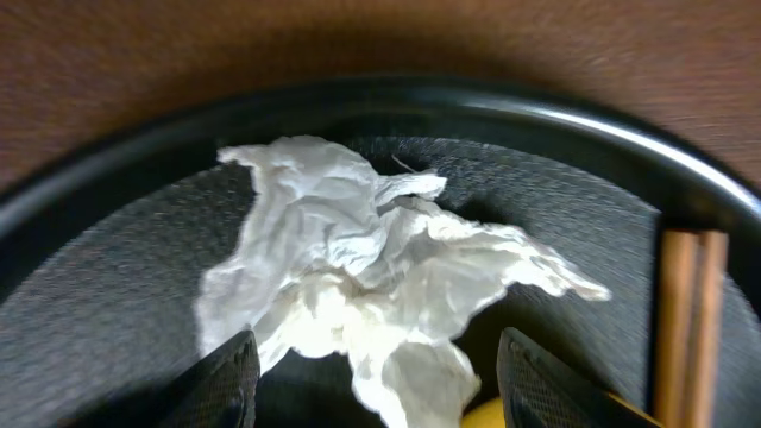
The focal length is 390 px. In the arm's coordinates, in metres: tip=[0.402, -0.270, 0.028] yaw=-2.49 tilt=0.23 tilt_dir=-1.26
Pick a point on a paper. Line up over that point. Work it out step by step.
Paper: pixel (360, 275)
Going straight down, the gripper lands at: (375, 324)
Error right in the picture ≈ -0.005 m
Error up in the picture ≈ 0.012 m
Picture right, in the arm's axes = (cos(yaw), sin(yaw)) = (cos(-2.49), sin(-2.49)) = (-0.795, -0.606)
Picture up, in the arm's axes = (-sin(yaw), cos(yaw)) = (0.606, -0.795)
Move = error right × picture right + error up × picture up = -0.005 × (-0.795, -0.606) + 0.012 × (0.606, -0.795) = (0.011, -0.007) m
Target = tip + move = (0.402, -0.270) + (0.011, -0.007) = (0.413, -0.277) m
Length of the move = √(0.011² + (-0.007)²) = 0.013 m
Already lined up (within 0.02 m)? 0.013 < 0.02, so yes
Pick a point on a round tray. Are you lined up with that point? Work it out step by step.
Round tray: pixel (120, 221)
Going straight down, the gripper lands at: (375, 324)
Error right in the picture ≈ -0.075 m
Error up in the picture ≈ 0.026 m
Picture right, in the arm's axes = (cos(yaw), sin(yaw)) = (cos(-2.49), sin(-2.49)) = (-0.795, -0.606)
Picture up, in the arm's axes = (-sin(yaw), cos(yaw)) = (0.606, -0.795)
Move = error right × picture right + error up × picture up = -0.075 × (-0.795, -0.606) + 0.026 × (0.606, -0.795) = (0.075, 0.025) m
Target = tip + move = (0.402, -0.270) + (0.075, 0.025) = (0.477, -0.245) m
Length of the move = √(0.075² + 0.025²) = 0.079 m
Lined up (within 0.02 m)? 0.079 ≥ 0.02, so no
